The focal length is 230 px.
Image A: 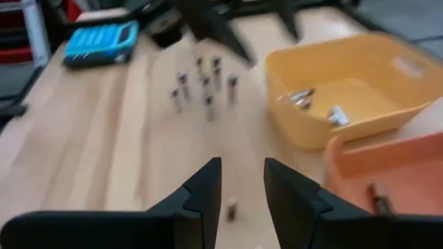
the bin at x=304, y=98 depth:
35.3 centimetres
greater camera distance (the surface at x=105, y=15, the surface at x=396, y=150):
The surface at x=105, y=15
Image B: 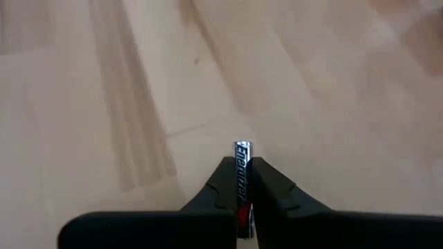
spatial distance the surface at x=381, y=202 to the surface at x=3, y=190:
18.4 centimetres
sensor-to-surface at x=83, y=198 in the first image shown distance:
26.4 centimetres
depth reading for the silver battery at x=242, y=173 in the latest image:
9.0 centimetres
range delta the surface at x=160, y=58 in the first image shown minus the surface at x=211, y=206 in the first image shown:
40.5 centimetres
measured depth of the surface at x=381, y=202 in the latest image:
11.7 centimetres
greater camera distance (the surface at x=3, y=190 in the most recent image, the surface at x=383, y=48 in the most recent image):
The surface at x=383, y=48 in the most recent image
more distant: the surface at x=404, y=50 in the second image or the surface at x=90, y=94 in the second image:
The surface at x=404, y=50 in the second image
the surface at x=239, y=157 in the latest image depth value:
9.7 centimetres
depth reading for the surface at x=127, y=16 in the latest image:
15.0 centimetres
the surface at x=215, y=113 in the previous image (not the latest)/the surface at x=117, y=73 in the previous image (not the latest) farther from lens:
The surface at x=117, y=73 in the previous image (not the latest)
